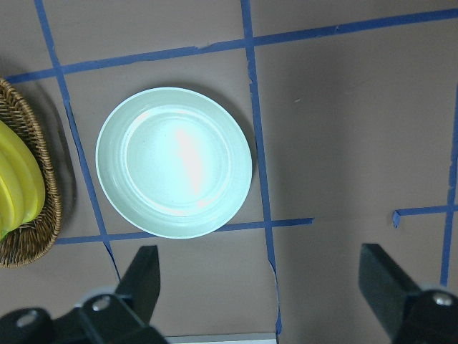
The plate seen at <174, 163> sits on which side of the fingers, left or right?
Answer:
left
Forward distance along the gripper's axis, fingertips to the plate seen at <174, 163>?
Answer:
~28 cm
